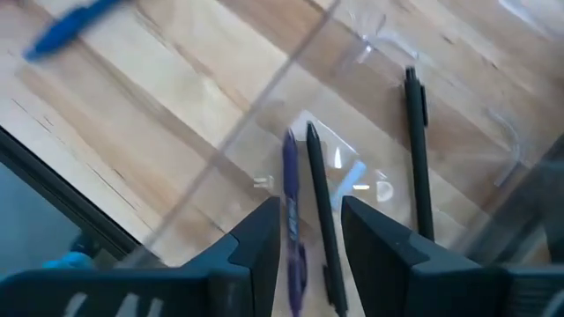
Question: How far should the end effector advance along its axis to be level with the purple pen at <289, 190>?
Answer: 8.9 centimeters.

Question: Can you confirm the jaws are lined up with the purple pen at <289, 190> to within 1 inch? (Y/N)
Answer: N.

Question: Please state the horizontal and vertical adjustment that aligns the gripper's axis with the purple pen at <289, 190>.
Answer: 1.0 centimeters left, 3.7 centimeters down.

